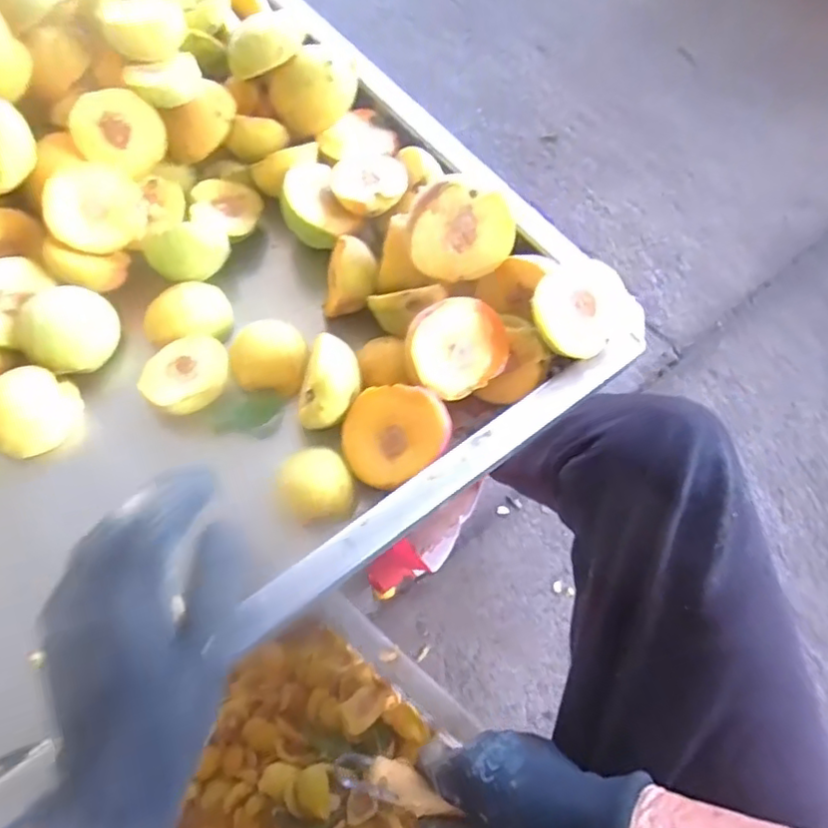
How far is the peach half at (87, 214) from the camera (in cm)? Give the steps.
Endpoints: (40, 210), (148, 211)
Actual size ≈ 7.8 cm
Size in pixels = sqrt((148 - 40)^2 + (211 - 210)^2) = 108 px
Focal length ≈ 630 px
Distance = focal length * actual size / size in pixels = 630 * 7.8 / 108 = 45.5 cm
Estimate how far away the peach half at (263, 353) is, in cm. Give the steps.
Endpoints: (229, 356), (308, 356)
Actual size ≈ 5.5 cm
Size in pixels = 308 - 229 = 79 px
Distance = focal length * actual size / size in pixels = 630 * 5.5 / 79 = 43.9 cm
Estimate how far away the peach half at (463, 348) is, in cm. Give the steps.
Endpoints: (457, 296), (457, 400)
Actual size ≈ 6.8 cm
Size in pixels = 400 - 296 = 104 px
Distance = focal length * actual size / size in pixels = 630 * 6.8 / 104 = 41.2 cm
